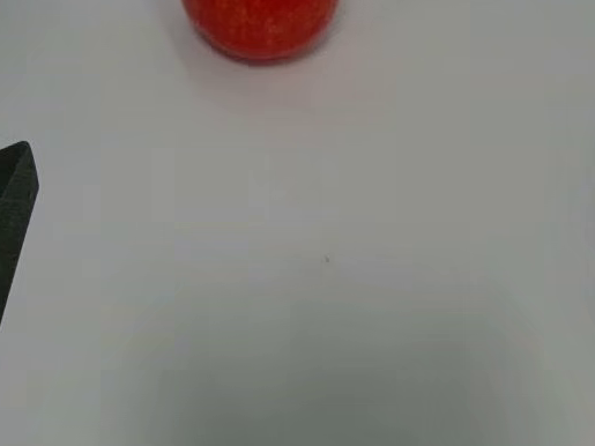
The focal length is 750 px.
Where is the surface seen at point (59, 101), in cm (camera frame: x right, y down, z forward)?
(-11.0, -5.6, 33.6)

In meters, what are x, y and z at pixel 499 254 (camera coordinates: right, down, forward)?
(0.086, 0.013, 0.326)

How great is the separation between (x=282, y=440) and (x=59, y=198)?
0.441ft

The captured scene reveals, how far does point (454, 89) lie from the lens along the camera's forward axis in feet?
1.24

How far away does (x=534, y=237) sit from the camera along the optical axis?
0.33 m

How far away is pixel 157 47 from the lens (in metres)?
0.36

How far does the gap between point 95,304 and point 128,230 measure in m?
0.04

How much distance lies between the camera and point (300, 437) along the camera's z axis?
26.9cm

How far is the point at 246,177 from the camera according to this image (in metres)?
0.33

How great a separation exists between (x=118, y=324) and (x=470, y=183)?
0.17m

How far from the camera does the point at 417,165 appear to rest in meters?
0.35

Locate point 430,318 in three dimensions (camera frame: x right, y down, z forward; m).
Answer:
(0.052, 0.038, 0.304)

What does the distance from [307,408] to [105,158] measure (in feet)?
0.45

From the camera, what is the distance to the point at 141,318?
284 millimetres

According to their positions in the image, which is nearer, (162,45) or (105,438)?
(105,438)

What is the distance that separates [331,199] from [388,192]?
2.7 centimetres

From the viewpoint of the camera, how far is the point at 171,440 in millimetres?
261

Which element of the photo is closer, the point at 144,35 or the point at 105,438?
the point at 105,438

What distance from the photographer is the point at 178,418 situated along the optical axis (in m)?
0.27

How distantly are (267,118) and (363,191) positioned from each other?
0.06 meters
